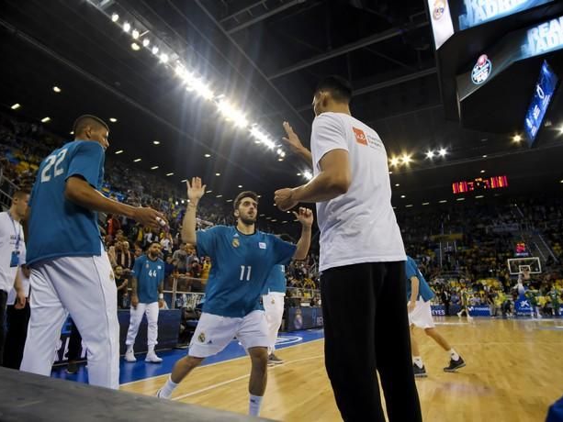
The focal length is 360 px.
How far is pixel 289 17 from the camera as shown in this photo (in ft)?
34.5

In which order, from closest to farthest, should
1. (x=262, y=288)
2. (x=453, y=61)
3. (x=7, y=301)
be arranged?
(x=262, y=288), (x=7, y=301), (x=453, y=61)

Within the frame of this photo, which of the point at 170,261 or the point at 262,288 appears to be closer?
the point at 262,288

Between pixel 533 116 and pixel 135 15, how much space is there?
31.0ft

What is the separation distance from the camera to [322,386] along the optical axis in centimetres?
493

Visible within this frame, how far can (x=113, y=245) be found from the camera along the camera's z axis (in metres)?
10.4

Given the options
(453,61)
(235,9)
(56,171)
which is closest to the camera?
(56,171)

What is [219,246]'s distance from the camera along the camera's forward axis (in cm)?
353

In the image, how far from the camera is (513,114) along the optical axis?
332 inches

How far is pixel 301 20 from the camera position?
1066 centimetres

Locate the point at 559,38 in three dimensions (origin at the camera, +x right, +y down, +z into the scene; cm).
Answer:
(465, -289, 612)

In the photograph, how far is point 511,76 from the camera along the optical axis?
697cm

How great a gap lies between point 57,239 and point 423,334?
13.4 metres

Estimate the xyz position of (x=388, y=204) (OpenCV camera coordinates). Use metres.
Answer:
(0.59, -0.04, 1.97)

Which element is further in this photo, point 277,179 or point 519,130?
point 277,179

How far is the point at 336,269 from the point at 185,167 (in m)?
18.9

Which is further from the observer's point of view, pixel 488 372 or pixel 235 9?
pixel 235 9

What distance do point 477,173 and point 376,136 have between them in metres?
24.5

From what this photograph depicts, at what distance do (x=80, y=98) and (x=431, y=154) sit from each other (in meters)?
17.3

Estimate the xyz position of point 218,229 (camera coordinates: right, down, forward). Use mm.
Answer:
(-654, 194, 3634)

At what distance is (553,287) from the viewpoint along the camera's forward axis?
22.7 m

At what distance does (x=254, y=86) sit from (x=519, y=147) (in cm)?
1544

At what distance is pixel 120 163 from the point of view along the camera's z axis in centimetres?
1833
